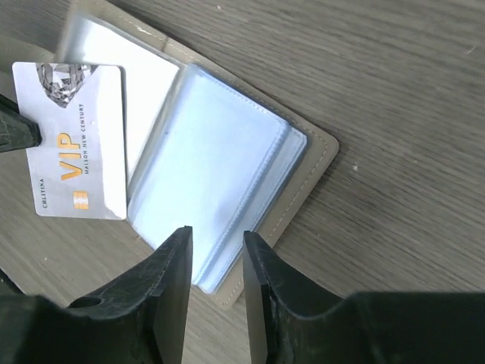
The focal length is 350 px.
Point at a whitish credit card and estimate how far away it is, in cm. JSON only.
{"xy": [68, 93], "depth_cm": 18.0}
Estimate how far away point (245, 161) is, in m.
0.16
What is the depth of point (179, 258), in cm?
11.0
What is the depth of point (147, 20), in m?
0.18
